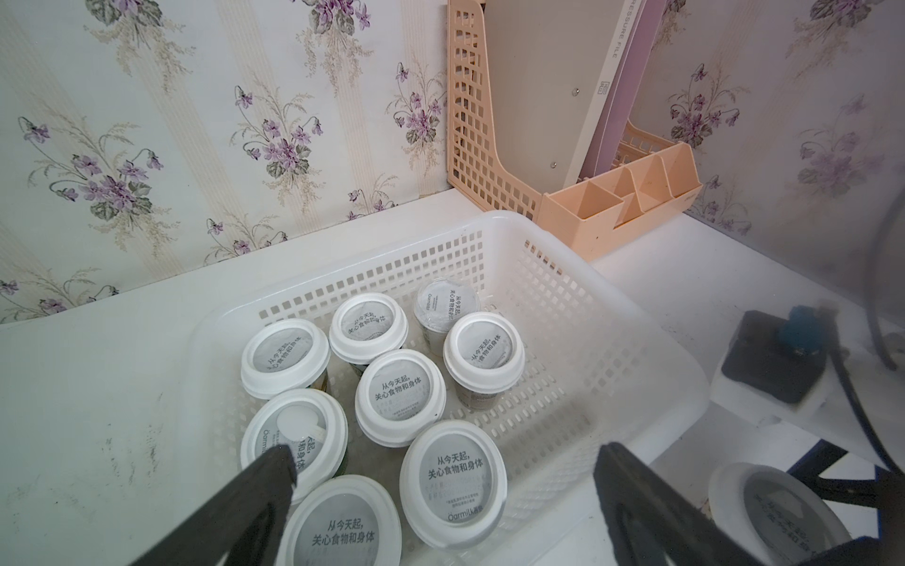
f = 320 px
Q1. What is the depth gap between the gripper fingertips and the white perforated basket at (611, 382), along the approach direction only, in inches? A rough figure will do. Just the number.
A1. 7

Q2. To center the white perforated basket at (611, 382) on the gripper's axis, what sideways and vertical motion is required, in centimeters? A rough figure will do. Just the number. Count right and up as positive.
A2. 16, -13

